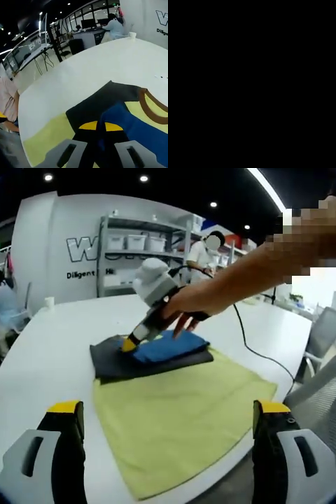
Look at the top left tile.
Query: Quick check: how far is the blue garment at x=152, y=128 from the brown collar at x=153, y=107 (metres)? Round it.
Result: Just about 0.06m.
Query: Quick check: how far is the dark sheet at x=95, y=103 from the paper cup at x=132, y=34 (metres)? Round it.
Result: Just about 0.72m.
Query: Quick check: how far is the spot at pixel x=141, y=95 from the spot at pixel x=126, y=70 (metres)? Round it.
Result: Just about 0.12m.
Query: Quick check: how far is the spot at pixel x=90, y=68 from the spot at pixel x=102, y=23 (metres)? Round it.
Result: Just about 2.32m.
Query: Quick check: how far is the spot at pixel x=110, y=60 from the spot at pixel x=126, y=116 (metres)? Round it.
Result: Just about 0.26m.
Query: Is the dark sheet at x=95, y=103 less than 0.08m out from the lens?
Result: no
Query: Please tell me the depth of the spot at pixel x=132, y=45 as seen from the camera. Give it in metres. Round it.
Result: I'd estimate 0.42m.
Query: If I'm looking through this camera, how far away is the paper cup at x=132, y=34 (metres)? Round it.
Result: The depth is 0.48m.
